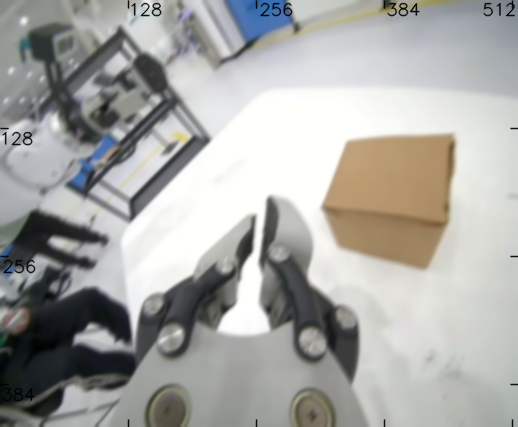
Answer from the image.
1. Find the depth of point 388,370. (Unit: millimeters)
142
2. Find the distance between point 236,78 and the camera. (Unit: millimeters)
2922
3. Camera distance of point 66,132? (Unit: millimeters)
279
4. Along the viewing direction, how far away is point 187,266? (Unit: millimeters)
335
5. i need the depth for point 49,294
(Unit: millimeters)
1957
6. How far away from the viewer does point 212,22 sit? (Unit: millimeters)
3053
